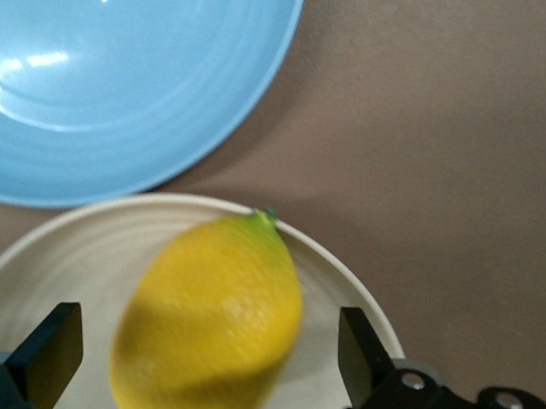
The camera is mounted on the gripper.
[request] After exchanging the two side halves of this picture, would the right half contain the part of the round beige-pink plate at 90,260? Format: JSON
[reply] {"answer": "yes"}
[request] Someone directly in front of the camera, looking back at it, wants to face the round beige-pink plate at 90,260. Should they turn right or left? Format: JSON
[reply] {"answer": "right"}
